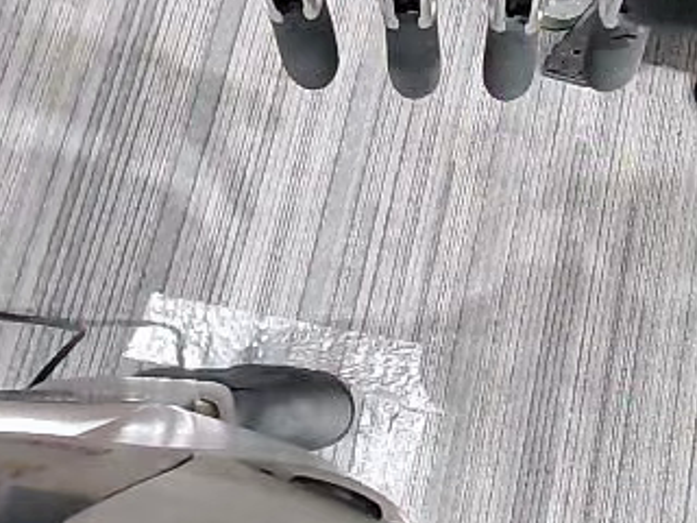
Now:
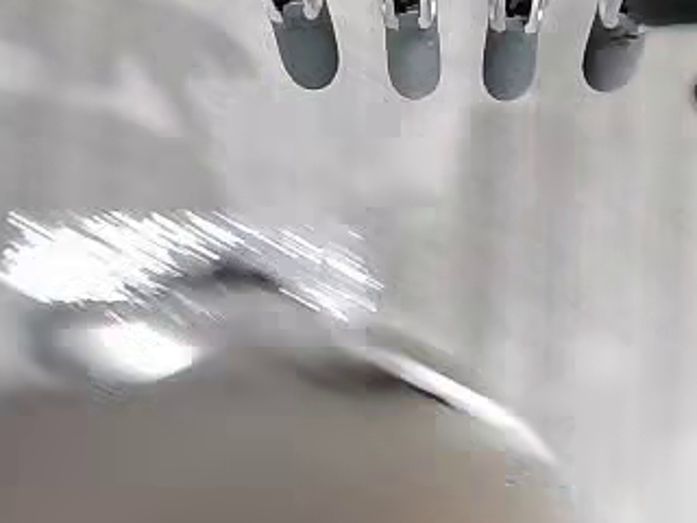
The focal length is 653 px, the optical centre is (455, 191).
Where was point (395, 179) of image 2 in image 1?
[506, 346]
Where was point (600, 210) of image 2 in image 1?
[695, 411]
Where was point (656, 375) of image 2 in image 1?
out of view
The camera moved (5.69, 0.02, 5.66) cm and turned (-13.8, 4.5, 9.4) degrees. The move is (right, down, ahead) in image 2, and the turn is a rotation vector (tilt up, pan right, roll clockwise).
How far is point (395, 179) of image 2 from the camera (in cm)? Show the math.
Match in image 1: (506, 346)
Lens distortion: small
Corrected for the turn = (506, 346) rotated by (13.8, -4.5, -9.4) degrees = (465, 180)
Parallax in x = 465 - 395 = 70 px
Pixels from centre = 465 - 455 = 10 px
Depth = (focal length × move right - pixels from centre × move ahead) / parallax = (653 × 5.69 - 10 × 5.66) / 70 = (3715.57 - 56.6) / 70 = 3658.97 / 70 = 52.3 cm
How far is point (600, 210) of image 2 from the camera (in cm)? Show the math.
Match in image 1: (695, 411)
Lens distortion: small
Corrected for the turn = (695, 411) rotated by (13.8, -4.5, -9.4) degrees = (647, 209)
Parallax in x = 647 - 600 = 47 px
Pixels from centre = 647 - 455 = 192 px
Depth = (focal length × move right - pixels from centre × move ahead) / parallax = (653 × 5.69 - 192 × 5.66) / 47 = (3715.57 - 1086.72) / 47 = 2628.85 / 47 = 55.9 cm
